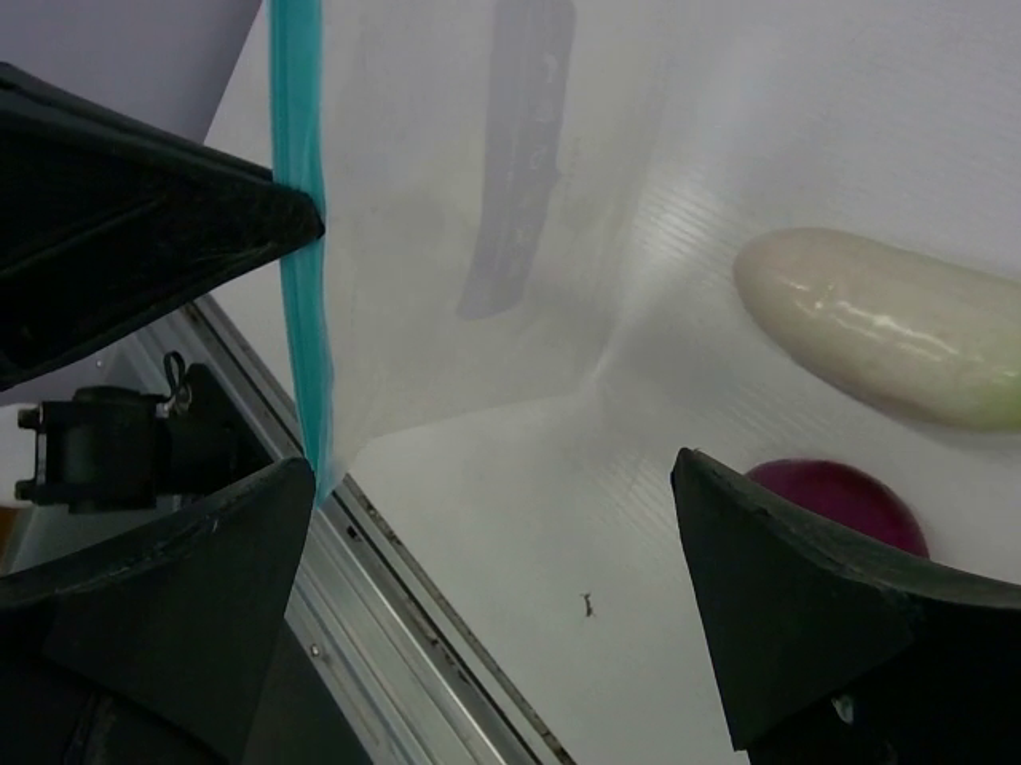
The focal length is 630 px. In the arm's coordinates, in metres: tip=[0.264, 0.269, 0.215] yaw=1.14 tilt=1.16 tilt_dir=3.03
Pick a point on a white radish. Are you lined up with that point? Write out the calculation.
White radish: pixel (910, 330)
Going straight down, the gripper lands at: (729, 484)
Error right in the image ≈ 0.083 m
Error up in the image ≈ 0.050 m
Image right, in the arm's axes = (cos(yaw), sin(yaw)) = (cos(1.14), sin(1.14)) = (0.418, 0.909)
Image up, in the arm's axes = (-sin(yaw), cos(yaw)) = (-0.909, 0.418)
Move = error right * image right + error up * image up = 0.083 * (0.418, 0.909) + 0.050 * (-0.909, 0.418) = (-0.011, 0.096) m
New position = tip + move = (0.264, 0.269) + (-0.011, 0.096) = (0.253, 0.365) m
Distance to move = sqrt((-0.011)^2 + 0.096^2) = 0.097 m
Lined up (within 0.02 m)? 0.097 >= 0.02, so no
